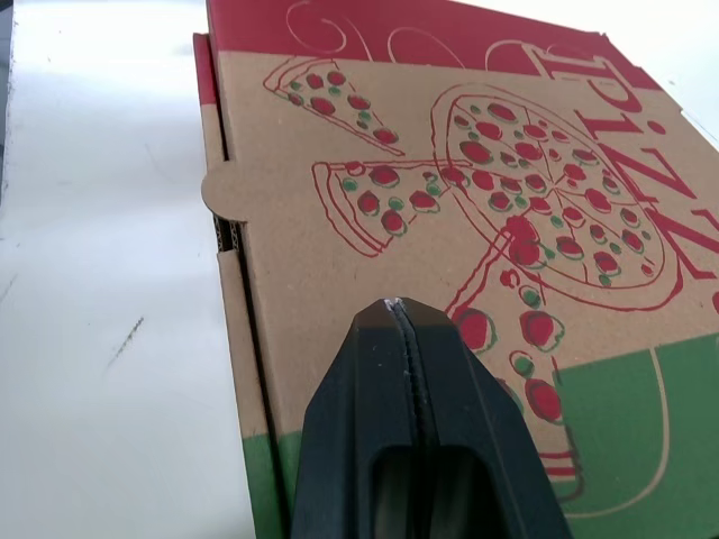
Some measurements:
camera proximity point 73,439 vs point 52,284:
point 73,439
camera proximity point 406,346 vs point 602,353:
point 406,346
camera proximity point 236,179 vs point 482,82:
point 236,179
point 602,353 → point 52,284 length:
0.200 m
depth reading for point 500,271:
0.124 m
